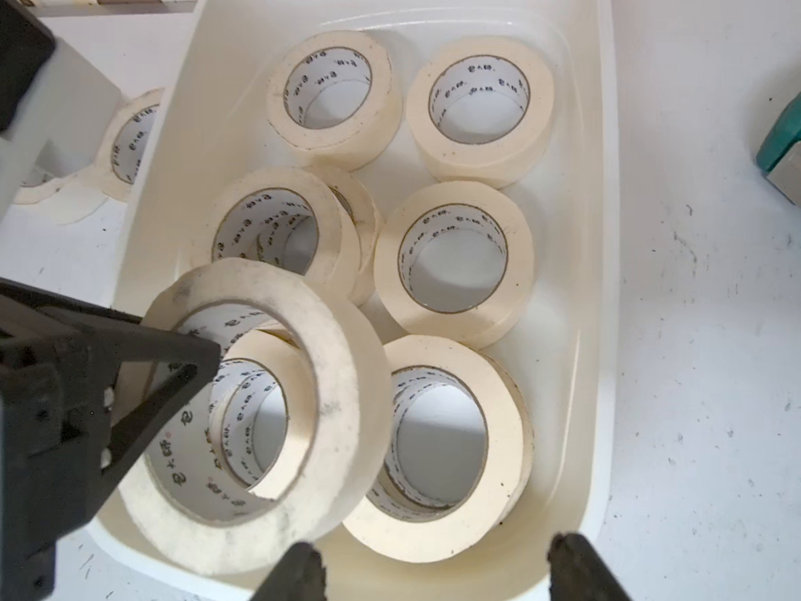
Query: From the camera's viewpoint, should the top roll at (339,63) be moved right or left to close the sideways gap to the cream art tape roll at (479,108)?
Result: right
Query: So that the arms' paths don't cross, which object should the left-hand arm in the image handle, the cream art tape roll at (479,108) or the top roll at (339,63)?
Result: the top roll
